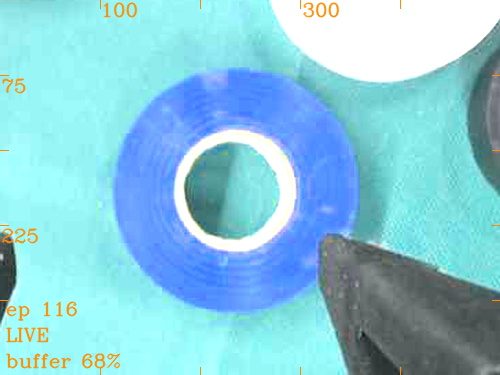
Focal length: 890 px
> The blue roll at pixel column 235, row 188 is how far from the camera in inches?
~11.3 inches
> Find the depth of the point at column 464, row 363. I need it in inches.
~3.6 inches
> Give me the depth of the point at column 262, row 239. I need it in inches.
~10.6 inches
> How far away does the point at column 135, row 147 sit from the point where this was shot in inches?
~10.5 inches
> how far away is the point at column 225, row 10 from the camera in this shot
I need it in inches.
~11.2 inches
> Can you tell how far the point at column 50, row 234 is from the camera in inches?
~11.2 inches
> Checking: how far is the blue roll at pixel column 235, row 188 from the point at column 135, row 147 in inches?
~1.5 inches
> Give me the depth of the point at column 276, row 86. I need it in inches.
~10.6 inches
